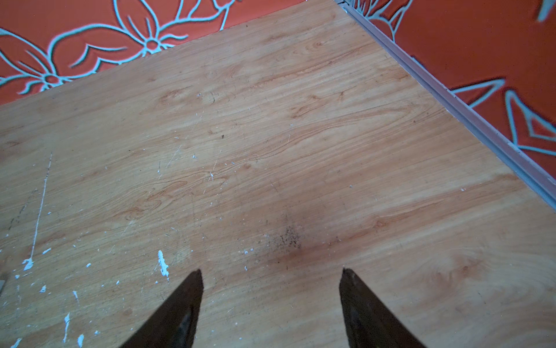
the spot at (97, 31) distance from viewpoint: 39.4 centimeters
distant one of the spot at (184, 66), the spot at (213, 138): the spot at (184, 66)
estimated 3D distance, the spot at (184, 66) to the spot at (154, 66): 7.1 centimeters
